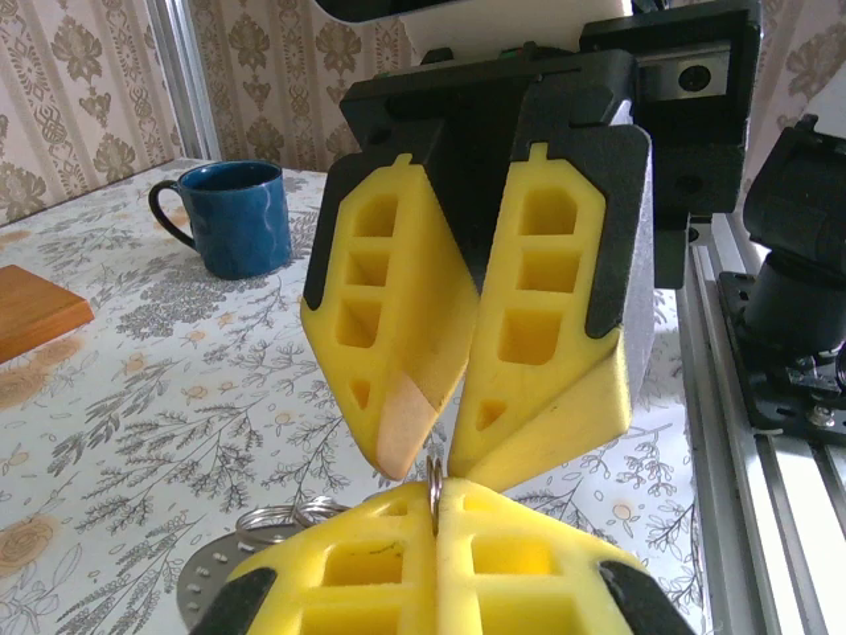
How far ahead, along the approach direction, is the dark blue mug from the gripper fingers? About 35.0 centimeters, forward only.
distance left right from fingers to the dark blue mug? Approximately 16.2 centimeters to the left.
